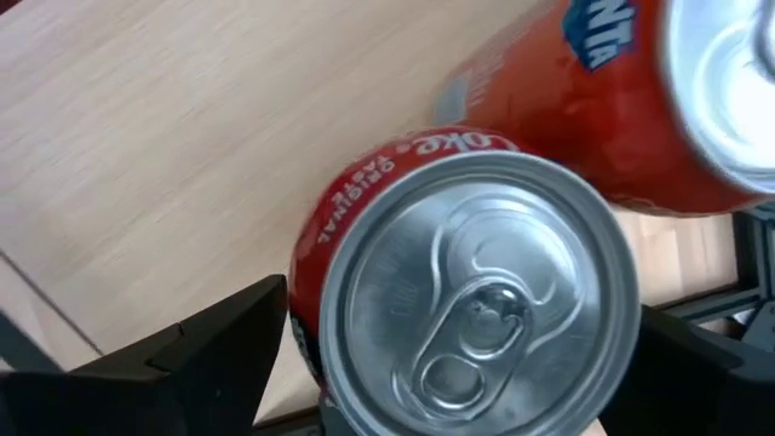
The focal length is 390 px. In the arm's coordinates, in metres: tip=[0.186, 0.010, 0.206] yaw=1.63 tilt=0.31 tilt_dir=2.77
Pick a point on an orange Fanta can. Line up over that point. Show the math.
Orange Fanta can: at (569, 98)
Spot straight below the gripper: (422, 287)
Offset right in the image ≈ 0.022 m
Offset up in the image ≈ 0.046 m
Image right, in the arm's axes = (cos(yaw), sin(yaw)) = (cos(1.63), sin(1.63)) = (-0.059, 0.998)
Image up, in the arm's axes = (-sin(yaw), cos(yaw)) = (-0.998, -0.059)
Move = offset right · image right + offset up · image up = 0.022 · (-0.059, 0.998) + 0.046 · (-0.998, -0.059) = (-0.047, 0.019) m
Target = tip + move = (0.186, 0.010) + (-0.047, 0.019) = (0.139, 0.029) m
Length of the move = √((-0.047)² + 0.019²) = 0.051 m
Already lined up (within 0.02 m)? 0.051 ≥ 0.02, so no
